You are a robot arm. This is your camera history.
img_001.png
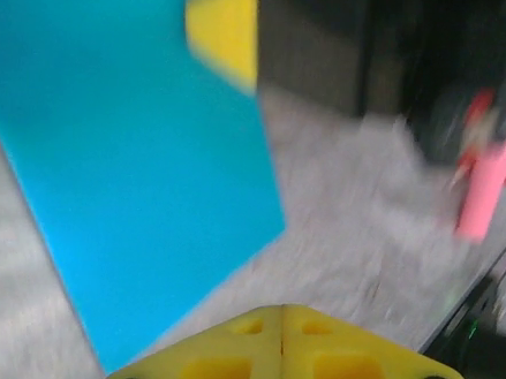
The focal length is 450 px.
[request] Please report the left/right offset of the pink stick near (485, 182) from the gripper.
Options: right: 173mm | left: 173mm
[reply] right: 173mm
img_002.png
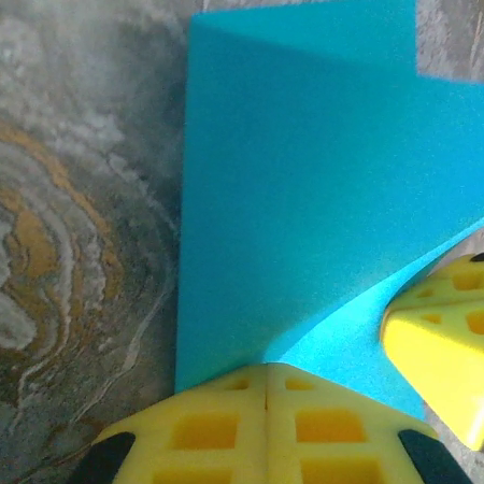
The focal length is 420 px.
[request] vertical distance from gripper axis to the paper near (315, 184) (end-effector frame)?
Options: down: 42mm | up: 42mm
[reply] up: 42mm
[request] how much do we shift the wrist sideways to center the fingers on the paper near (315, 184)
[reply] Right: 11mm.
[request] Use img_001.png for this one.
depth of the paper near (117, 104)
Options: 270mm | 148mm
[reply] 148mm
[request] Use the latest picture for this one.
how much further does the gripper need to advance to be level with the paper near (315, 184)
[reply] 14mm.
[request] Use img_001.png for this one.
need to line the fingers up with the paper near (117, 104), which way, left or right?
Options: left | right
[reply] left
